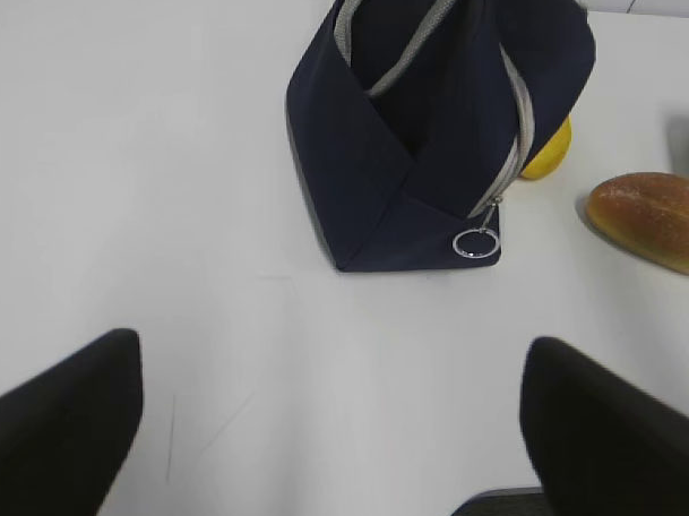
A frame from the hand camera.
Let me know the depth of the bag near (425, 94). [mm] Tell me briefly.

That's 345 millimeters.

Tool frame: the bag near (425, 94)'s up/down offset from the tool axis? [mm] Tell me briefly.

Shift 33 millimeters up to line up.

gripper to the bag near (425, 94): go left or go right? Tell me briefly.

right

